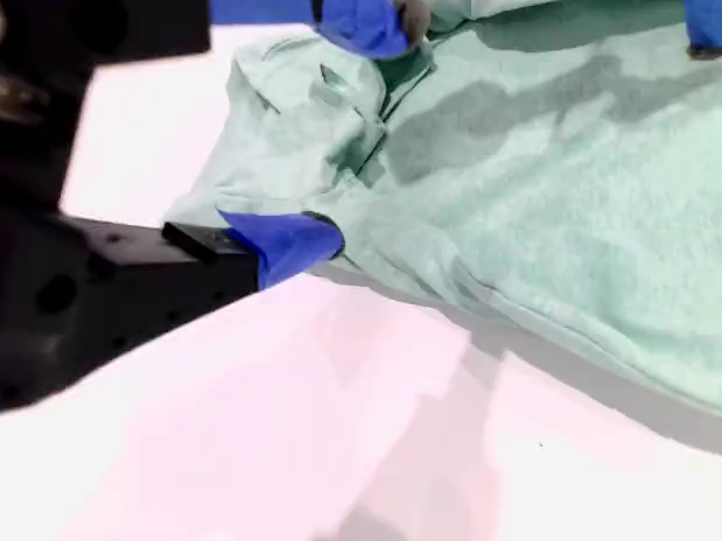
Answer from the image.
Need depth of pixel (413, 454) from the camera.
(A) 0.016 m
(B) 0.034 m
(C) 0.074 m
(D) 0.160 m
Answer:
(D)
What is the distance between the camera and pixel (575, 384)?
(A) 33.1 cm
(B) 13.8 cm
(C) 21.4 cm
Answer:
(B)
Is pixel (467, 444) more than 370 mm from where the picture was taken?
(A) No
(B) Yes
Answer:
(A)
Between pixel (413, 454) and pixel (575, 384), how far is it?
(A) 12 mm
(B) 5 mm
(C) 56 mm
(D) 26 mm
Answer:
(C)
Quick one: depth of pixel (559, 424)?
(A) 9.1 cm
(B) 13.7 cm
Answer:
(B)
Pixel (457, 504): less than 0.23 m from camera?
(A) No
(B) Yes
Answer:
(B)
